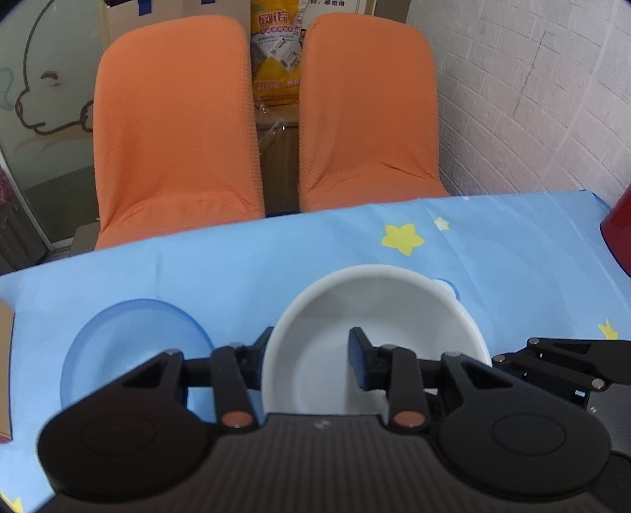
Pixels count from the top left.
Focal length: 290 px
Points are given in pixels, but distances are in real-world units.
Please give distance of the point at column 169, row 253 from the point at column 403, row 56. 26.1 in
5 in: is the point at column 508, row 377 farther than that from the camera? nope
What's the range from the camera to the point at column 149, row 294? 7.1 in
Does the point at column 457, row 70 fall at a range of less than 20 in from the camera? nope
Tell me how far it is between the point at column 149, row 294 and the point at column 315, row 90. 20.9 in
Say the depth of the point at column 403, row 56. 21.7 in
